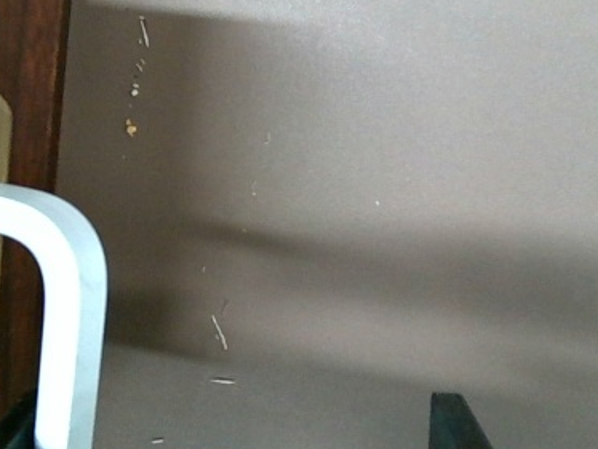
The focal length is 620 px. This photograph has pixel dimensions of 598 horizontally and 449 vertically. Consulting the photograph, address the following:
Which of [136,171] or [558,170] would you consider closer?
[558,170]

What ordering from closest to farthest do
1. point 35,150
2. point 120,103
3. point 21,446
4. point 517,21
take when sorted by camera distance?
point 21,446 < point 35,150 < point 517,21 < point 120,103

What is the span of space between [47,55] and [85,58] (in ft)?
0.372

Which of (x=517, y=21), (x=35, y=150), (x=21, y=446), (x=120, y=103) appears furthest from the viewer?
(x=120, y=103)

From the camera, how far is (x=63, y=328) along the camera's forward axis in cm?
12.8

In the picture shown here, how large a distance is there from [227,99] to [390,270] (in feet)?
0.345

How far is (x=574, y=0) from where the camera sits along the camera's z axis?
0.798 ft

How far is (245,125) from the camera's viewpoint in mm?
275

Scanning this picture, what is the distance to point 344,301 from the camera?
283 millimetres

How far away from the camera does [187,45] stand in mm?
272

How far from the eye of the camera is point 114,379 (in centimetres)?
31.0

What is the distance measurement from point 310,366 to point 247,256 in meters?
0.059

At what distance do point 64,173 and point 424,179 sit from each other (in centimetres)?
16.8

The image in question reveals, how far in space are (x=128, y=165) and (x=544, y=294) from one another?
194mm

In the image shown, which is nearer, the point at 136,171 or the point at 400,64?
the point at 400,64

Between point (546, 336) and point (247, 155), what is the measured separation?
151 millimetres

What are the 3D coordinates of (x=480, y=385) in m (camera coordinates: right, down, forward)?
(0.080, 0.070, 0.280)

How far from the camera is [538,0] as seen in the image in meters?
0.246

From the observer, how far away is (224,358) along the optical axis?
298mm

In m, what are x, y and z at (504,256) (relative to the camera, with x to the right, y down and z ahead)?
(0.087, 0.013, 0.267)

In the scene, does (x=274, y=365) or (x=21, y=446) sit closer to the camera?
(x=21, y=446)

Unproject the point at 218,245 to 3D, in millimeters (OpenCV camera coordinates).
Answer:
(-37, 9, 288)

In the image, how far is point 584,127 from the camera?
0.827 ft
